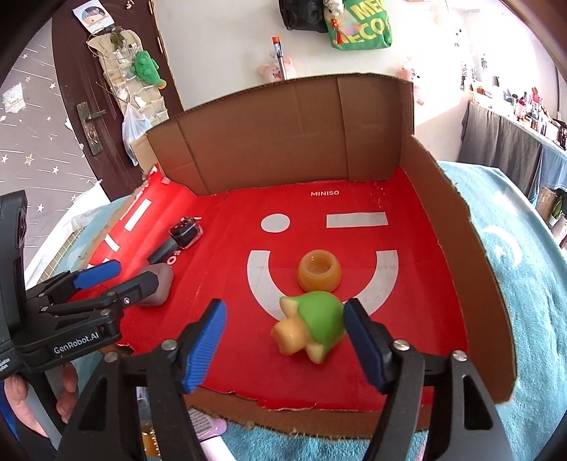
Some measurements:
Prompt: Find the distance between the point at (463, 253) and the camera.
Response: Around 10.1 centimetres.

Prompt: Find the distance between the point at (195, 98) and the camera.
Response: Around 106.7 centimetres.

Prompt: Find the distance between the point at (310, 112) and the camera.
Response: Around 21.1 centimetres.

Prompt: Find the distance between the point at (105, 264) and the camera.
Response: Around 17.0 centimetres.

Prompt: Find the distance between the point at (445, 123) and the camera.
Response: Around 90.7 centimetres.

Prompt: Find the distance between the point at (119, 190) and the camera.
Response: Around 74.6 centimetres.

